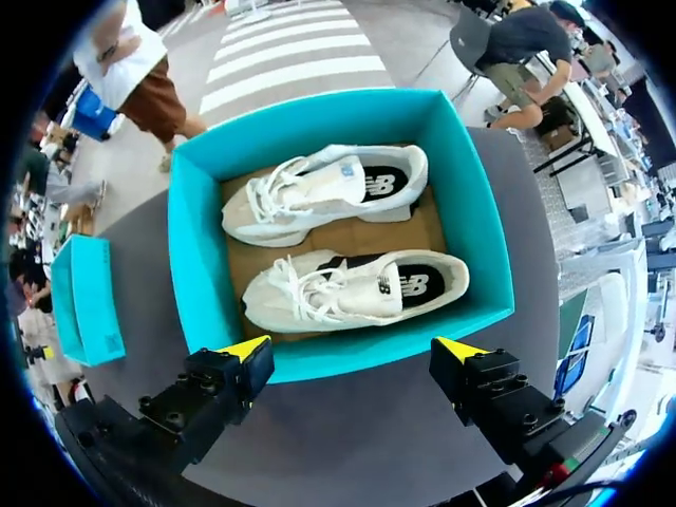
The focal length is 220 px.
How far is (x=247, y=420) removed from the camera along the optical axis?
0.308 meters

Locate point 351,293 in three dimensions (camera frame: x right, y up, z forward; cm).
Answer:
(-0.2, -3.6, 23.8)

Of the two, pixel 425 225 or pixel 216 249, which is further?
pixel 425 225

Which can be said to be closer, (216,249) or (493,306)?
(493,306)

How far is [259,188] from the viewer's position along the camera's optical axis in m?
0.238

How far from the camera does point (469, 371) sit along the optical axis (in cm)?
7.0

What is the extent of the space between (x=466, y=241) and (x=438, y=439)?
402 millimetres

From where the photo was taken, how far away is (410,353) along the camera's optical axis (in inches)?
7.75

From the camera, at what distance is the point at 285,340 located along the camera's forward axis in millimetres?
318

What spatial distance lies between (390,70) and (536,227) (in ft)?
5.373

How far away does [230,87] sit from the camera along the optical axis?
3.761 ft

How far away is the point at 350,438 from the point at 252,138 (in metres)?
0.519

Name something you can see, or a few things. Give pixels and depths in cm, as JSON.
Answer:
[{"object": "pale shoe", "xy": [355, 288], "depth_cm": 23.8}]

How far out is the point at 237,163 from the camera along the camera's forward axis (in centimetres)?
28.8

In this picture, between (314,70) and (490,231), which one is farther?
(314,70)

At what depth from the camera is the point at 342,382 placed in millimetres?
325

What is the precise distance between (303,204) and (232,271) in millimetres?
183

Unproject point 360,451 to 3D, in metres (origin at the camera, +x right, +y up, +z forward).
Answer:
(0.015, -0.374, 0.315)
